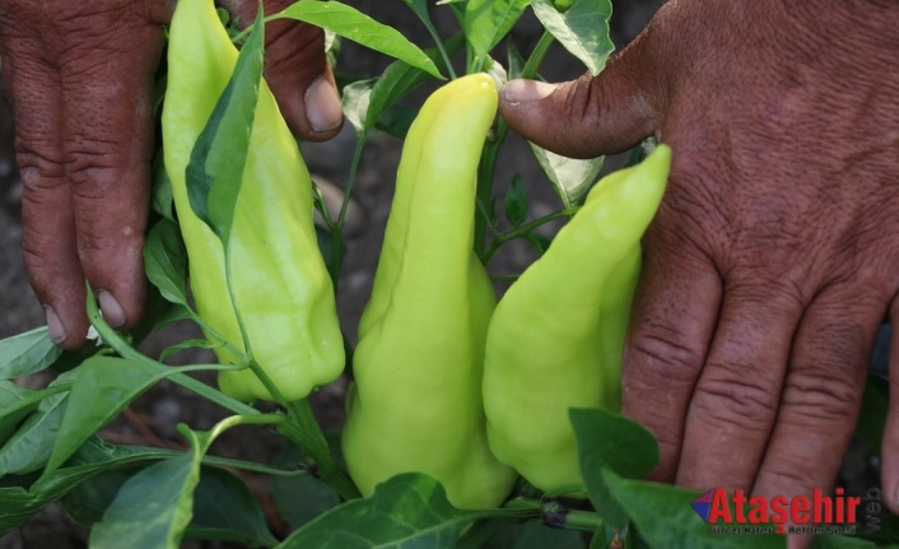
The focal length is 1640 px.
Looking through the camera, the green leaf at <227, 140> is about 43.5 centimetres away.
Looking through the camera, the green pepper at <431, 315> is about 47.1 centimetres away.
